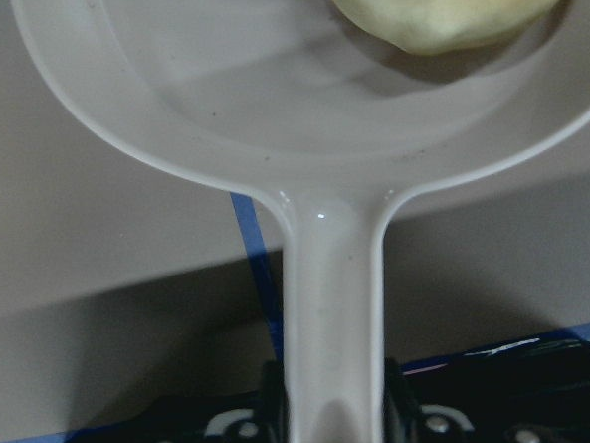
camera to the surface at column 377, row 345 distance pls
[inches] 5.5
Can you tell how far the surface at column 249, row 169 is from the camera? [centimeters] 17.9
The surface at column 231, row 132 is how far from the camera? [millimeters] 207
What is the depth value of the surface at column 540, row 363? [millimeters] 218
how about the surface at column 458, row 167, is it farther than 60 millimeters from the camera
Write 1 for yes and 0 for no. 1
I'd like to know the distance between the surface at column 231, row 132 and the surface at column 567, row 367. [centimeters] 18.7
